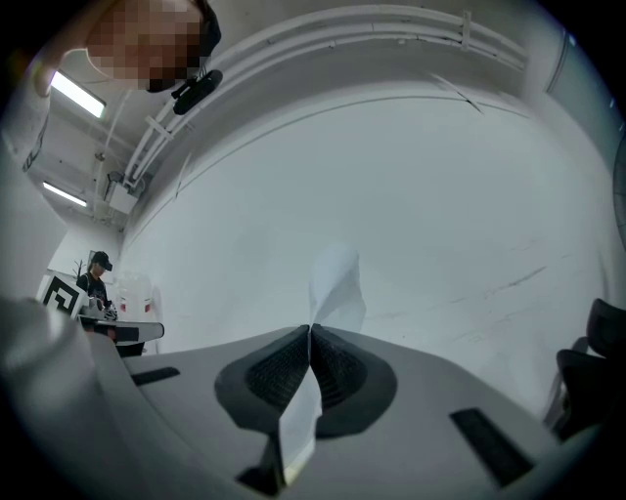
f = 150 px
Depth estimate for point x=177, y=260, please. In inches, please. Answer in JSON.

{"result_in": 29.3}

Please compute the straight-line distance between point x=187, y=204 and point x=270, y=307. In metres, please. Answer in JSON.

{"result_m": 1.044}

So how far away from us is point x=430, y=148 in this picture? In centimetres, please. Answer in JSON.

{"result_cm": 43.2}

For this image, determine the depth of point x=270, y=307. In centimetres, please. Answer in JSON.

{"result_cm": 47.2}

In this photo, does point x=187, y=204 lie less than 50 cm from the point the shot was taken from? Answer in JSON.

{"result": false}

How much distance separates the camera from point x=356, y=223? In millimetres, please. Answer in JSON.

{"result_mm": 456}

